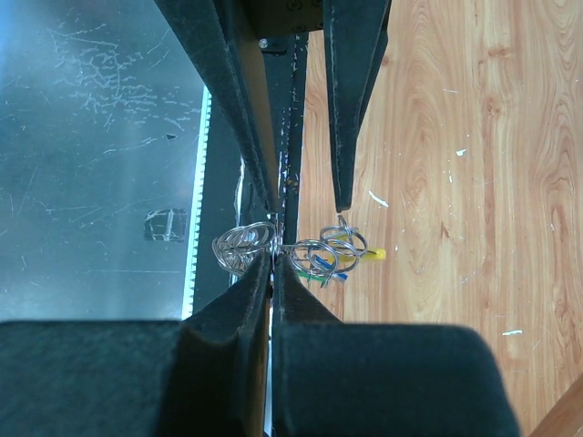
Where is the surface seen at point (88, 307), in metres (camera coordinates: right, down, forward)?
(-0.274, 0.125, 0.481)

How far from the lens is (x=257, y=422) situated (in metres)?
0.080

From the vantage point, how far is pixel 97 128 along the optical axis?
51.4 centimetres

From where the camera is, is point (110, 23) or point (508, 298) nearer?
point (508, 298)

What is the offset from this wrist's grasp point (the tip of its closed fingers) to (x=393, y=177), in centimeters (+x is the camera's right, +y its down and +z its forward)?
(15.3, -7.3, 34.9)

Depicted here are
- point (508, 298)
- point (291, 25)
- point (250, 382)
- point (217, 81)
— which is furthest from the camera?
point (508, 298)

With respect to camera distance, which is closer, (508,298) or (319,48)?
(508,298)

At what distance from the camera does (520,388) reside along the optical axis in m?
0.456

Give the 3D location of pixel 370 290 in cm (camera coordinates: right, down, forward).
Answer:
(11.0, 10.0, 47.7)

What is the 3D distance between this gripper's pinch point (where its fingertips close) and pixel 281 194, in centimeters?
35.4

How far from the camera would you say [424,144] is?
0.504 m

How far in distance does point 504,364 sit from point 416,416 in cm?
54.1

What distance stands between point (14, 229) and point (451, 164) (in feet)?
2.056

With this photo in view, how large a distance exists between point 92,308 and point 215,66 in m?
0.480

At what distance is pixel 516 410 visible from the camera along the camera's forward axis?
45.3 centimetres

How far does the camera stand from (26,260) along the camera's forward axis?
49.1 cm

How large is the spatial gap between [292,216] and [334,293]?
0.393 ft

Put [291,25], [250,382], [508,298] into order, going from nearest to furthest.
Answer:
1. [250,382]
2. [291,25]
3. [508,298]

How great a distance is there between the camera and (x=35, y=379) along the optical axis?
3.0 centimetres

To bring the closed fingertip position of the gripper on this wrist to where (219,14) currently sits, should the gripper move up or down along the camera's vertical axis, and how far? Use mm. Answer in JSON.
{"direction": "up", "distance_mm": 76}

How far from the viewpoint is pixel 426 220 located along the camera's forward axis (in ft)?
1.602

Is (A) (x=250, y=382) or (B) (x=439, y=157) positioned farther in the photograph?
(B) (x=439, y=157)

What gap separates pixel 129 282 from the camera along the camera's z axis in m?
0.484

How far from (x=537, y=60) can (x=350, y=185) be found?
56.5cm

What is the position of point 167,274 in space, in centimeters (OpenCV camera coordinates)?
(-16.6, 8.0, 48.4)

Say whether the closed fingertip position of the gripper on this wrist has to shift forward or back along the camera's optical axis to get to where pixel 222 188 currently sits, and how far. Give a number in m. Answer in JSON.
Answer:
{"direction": "forward", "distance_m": 0.349}

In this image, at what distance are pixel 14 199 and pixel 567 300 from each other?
78.0 cm
